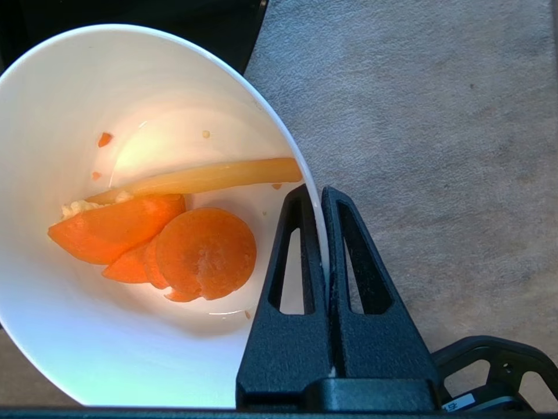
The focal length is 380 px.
Depth estimate for the point at (247, 126), please. A rough figure will do. Reply in plain English. Answer: Around 136 mm.
What distance is there between the point at (247, 126) and the point at (159, 135)? A rough figure will do. Reply in plain English. Answer: Somewhere around 36 mm.
For this image, determine the depth of the point at (439, 113). A rough figure will do. Reply in plain English. Answer: The camera is 711 mm from the point at (439, 113).
Let me know the depth of the point at (159, 135). A rough figure will do. Reply in plain English. Answer: 146 mm.
Of the point at (78, 66) and the point at (146, 370), which is a longer way from the camera? Reply in plain English. Answer: I'd go with the point at (146, 370).
What depth would a depth sensor at the camera report for the point at (71, 164)? A rough figure will do. Reply in plain English. Answer: It's 141 mm away.
Depth to the point at (534, 279), please. A rough figure will do. Reply in plain English. Answer: Depth: 743 mm.
